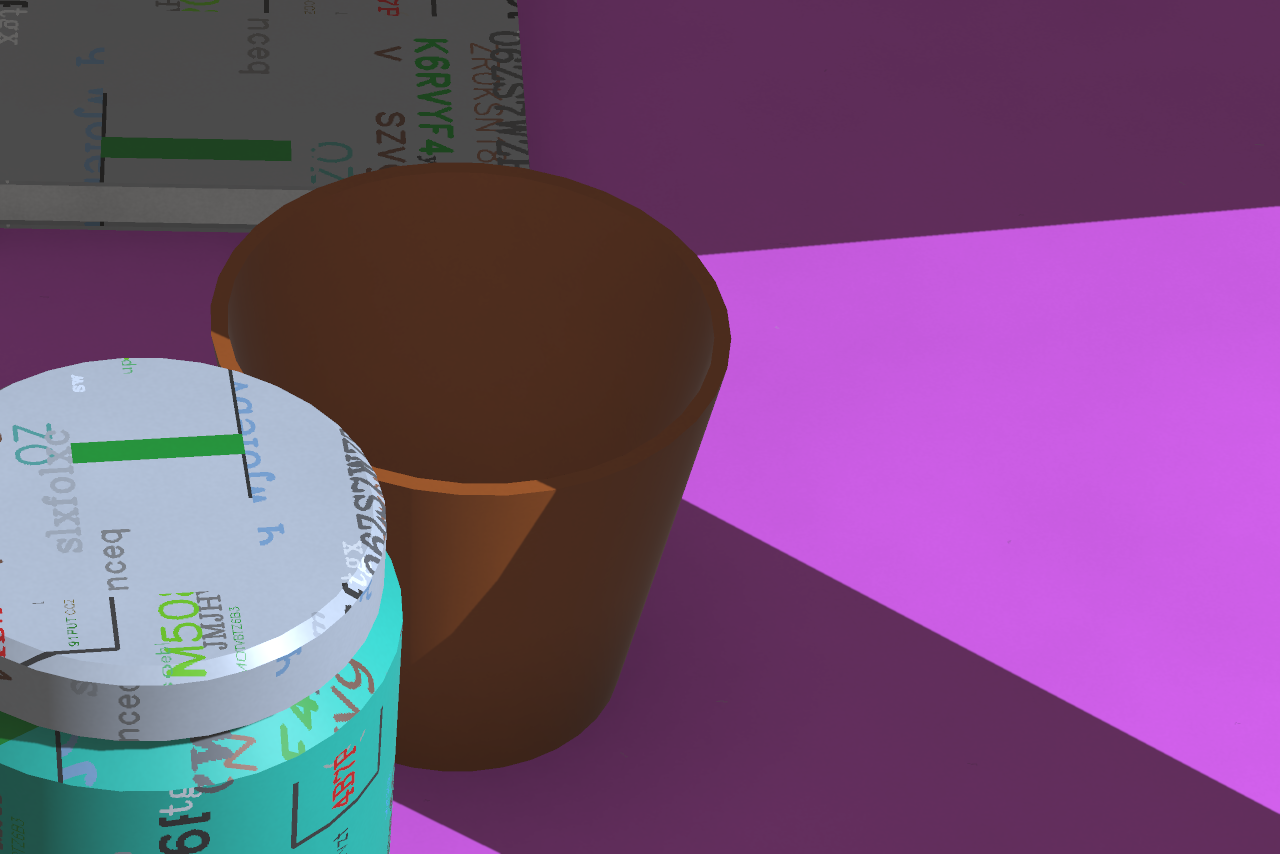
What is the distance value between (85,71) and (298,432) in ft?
0.970

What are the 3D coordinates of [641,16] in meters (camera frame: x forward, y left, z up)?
(1.021, 0.000, 0.091)

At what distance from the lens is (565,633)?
816mm

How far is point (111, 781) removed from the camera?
660 mm

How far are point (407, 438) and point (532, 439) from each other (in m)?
0.024

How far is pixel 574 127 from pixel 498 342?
5.36 inches

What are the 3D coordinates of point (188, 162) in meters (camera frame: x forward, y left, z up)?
(0.949, 0.093, 0.054)

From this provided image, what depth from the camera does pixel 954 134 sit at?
3.270 feet

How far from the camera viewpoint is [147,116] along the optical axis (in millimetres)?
960

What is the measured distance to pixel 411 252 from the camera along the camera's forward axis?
2.790 feet

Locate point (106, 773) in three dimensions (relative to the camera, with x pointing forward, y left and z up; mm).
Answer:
(661, 76, -50)

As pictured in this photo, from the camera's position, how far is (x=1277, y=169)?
3.267ft

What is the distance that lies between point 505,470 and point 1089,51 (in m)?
0.215

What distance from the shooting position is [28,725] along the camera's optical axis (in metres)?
0.663

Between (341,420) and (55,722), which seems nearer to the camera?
(55,722)

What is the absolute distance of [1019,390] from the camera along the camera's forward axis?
3.062 ft

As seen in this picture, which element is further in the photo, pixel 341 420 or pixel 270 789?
pixel 341 420

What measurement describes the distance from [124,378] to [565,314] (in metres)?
0.169

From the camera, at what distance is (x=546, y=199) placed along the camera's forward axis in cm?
84.5

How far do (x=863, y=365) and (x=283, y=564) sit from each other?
28.5cm
